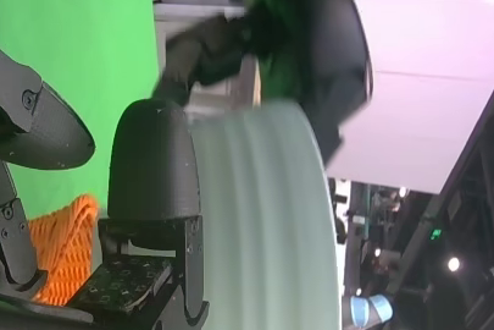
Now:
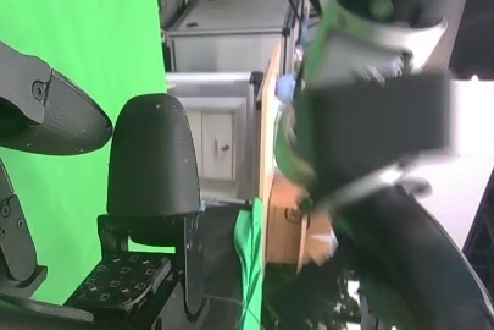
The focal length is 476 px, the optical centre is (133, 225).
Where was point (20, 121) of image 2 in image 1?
moved
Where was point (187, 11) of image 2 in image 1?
out of view
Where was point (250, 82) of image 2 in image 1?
out of view
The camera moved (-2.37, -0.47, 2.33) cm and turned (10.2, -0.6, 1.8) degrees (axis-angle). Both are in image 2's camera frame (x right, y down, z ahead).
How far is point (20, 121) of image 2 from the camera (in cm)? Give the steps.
Match in image 1: it moved, so can't triangulate
Depth ≈ 14.1 cm
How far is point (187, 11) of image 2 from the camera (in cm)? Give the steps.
Match in image 1: out of view, so can't triangulate
Depth ≈ 265.3 cm
